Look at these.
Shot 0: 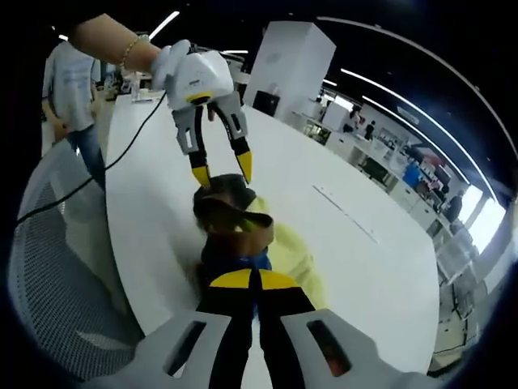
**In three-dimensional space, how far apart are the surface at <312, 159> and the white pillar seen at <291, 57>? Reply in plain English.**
Estimated: 2587 mm.

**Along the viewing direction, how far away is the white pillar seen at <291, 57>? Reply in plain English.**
Depth: 2183 mm.

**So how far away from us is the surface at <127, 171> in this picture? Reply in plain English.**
Looks like 346 mm.

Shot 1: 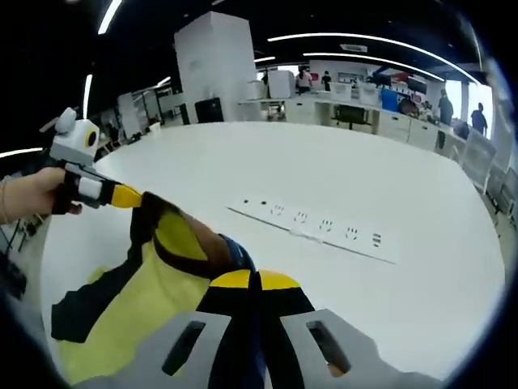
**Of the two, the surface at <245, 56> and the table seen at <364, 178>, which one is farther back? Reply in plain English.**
The more distant is the surface at <245, 56>.

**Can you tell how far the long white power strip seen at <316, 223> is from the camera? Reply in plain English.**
Close to 250 mm.

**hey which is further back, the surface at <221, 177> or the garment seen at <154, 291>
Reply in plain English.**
Looks like the surface at <221, 177>.

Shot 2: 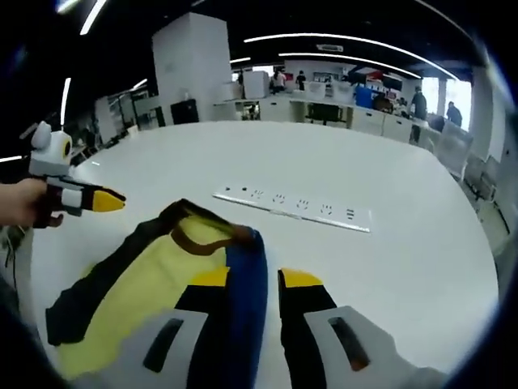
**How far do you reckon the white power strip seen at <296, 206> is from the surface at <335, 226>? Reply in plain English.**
About 78 mm apart.

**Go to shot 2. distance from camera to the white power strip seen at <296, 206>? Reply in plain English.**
Roughly 286 mm from the viewpoint.

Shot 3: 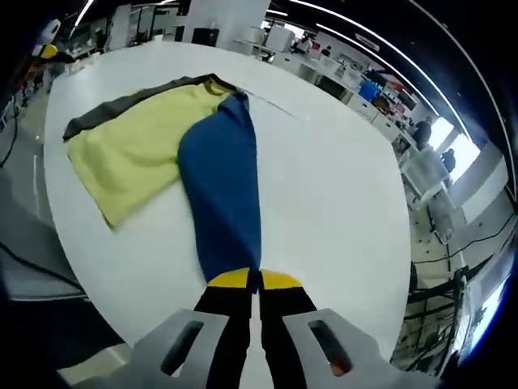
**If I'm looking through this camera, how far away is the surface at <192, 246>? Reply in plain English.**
Approximately 178 mm.

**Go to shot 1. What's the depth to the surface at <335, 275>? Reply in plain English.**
About 174 mm.

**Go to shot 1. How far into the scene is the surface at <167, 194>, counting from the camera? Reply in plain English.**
Around 375 mm.

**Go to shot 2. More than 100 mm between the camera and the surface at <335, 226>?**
yes

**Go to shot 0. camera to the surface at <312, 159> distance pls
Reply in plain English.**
Around 789 mm.

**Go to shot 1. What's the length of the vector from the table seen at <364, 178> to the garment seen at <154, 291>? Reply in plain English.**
435 mm

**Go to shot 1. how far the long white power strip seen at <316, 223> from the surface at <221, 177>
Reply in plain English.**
Estimated: 247 mm.

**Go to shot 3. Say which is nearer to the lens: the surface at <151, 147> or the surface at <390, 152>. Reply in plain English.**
The surface at <151, 147> is in front.

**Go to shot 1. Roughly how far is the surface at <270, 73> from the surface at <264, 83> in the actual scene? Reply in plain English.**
That's roughly 298 mm.

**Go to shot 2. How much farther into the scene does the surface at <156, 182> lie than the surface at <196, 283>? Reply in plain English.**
The surface at <156, 182> sits 316 mm further back.

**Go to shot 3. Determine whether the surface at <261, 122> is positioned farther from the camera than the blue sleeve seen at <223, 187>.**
yes

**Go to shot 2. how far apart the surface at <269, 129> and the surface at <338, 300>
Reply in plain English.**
Around 659 mm, point to point.

